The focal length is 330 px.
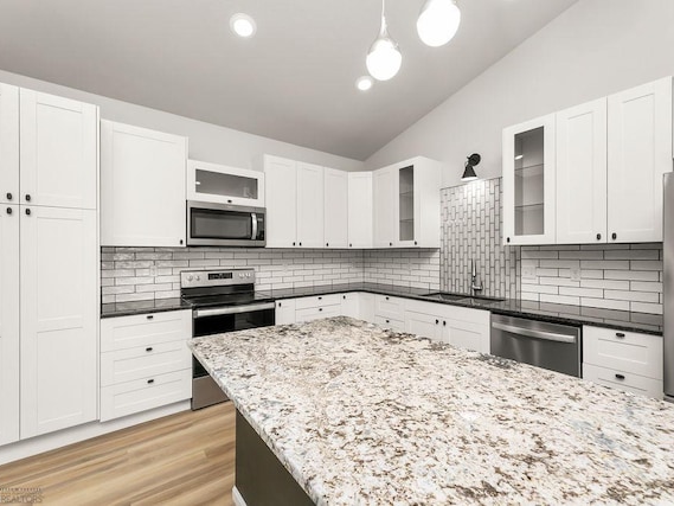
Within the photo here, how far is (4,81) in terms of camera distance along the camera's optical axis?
2557 millimetres

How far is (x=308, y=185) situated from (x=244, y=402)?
10.2 feet

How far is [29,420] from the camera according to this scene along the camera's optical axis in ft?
7.37

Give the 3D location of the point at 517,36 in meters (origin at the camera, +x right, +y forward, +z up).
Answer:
(1.63, 2.94, 1.96)

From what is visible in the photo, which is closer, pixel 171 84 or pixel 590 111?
pixel 590 111

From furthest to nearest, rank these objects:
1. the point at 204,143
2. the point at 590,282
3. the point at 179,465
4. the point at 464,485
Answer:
the point at 204,143 > the point at 590,282 > the point at 179,465 > the point at 464,485

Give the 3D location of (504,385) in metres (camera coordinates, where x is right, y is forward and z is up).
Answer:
(0.53, 1.02, -0.42)

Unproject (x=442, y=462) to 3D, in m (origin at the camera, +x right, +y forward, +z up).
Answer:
(0.21, 0.65, -0.42)

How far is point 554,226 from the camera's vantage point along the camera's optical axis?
249 cm

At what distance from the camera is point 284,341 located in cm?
155

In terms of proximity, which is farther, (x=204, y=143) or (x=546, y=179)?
(x=204, y=143)

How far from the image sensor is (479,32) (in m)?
2.85

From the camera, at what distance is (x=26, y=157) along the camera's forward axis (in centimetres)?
223

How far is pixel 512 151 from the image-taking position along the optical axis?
276 cm

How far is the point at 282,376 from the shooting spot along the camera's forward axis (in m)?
1.13

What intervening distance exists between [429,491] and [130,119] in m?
3.55

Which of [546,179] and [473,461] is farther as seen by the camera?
[546,179]

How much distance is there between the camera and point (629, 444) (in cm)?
69

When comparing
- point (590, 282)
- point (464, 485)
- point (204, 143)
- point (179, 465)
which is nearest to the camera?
point (464, 485)

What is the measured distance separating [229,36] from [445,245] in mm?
2798

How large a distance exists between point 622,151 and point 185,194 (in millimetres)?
3362

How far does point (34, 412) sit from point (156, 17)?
2770 millimetres

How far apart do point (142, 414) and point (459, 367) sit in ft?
8.61
